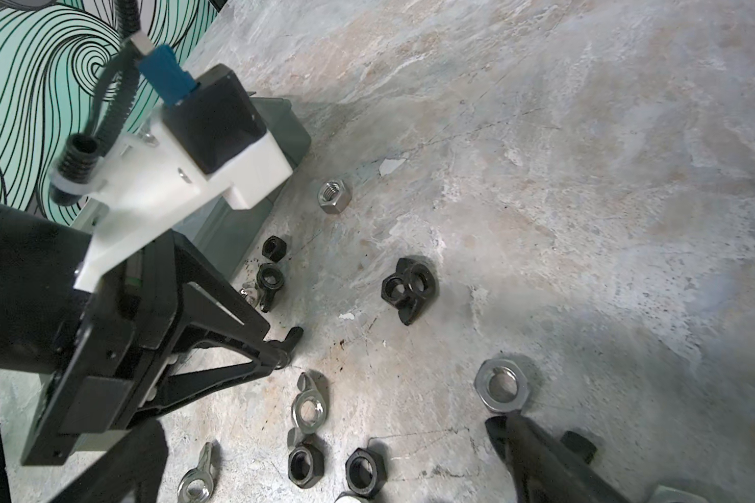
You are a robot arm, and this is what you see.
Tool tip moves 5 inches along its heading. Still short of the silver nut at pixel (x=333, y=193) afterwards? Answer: Yes
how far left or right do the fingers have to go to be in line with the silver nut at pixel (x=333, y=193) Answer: Right by 0.2 inches
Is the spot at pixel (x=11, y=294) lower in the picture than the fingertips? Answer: No
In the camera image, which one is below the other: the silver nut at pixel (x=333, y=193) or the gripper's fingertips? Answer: The gripper's fingertips
